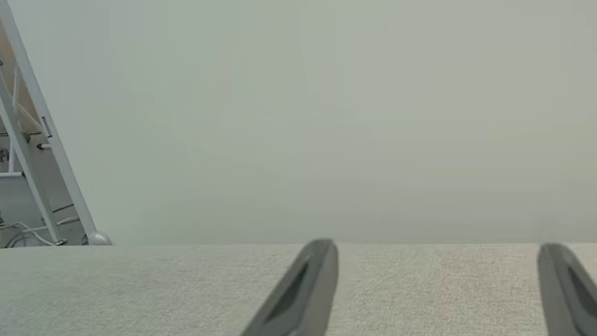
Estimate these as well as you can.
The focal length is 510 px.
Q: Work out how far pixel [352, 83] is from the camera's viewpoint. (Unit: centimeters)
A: Approx. 67.0 centimeters.
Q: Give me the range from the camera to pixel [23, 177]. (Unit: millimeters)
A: Approx. 2549 millimeters.
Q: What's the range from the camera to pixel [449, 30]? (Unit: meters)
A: Approx. 0.590 meters.
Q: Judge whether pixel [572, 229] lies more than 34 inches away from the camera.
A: No.
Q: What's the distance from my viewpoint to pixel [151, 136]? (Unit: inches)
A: Approx. 33.8 inches.
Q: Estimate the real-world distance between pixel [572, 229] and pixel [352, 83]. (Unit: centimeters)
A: Approx. 34.8 centimeters.
